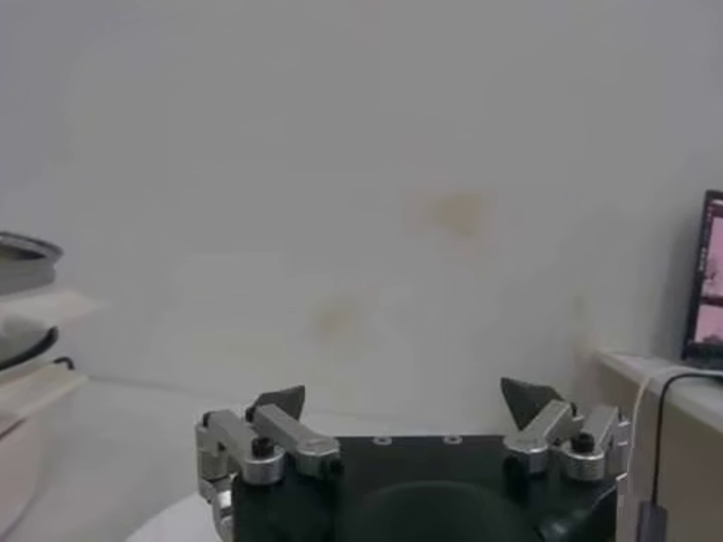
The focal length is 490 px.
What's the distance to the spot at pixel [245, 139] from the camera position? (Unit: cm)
68.8 cm.

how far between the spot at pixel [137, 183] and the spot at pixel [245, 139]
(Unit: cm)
16.8 cm.

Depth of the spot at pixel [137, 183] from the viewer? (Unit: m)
0.704 m.

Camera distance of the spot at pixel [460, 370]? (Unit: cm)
72.3 cm.

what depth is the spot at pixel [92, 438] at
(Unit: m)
0.547 m.

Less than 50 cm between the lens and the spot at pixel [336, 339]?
No.

